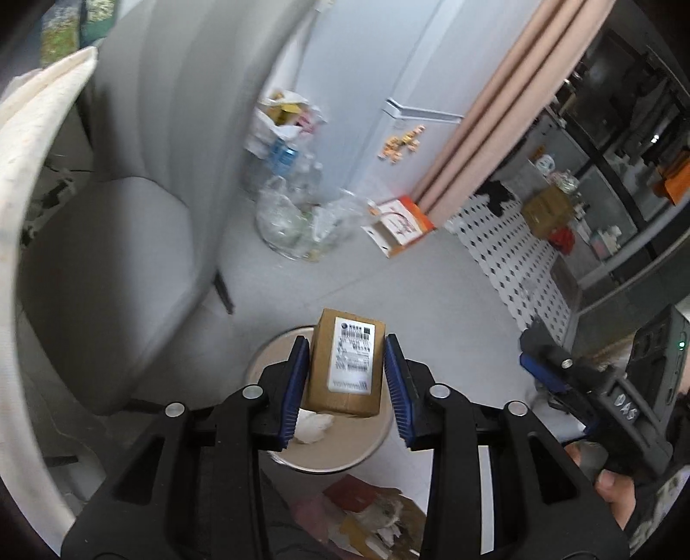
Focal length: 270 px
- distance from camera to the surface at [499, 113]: 735 mm
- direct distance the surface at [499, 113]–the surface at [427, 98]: 353 mm
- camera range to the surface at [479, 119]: 819 mm
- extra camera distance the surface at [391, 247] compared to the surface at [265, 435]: 1009 mm
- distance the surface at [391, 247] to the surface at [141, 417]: 1104 mm
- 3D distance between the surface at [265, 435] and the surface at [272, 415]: 8 mm
